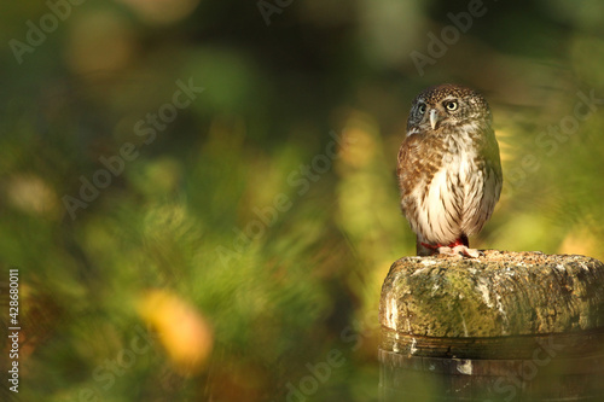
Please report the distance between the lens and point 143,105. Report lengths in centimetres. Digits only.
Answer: 107.2
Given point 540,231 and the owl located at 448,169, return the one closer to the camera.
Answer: point 540,231
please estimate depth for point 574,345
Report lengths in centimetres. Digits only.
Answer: 76.5
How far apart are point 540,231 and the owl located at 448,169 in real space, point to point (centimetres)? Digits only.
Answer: 23.1
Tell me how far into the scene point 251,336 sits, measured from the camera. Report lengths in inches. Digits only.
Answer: 32.9
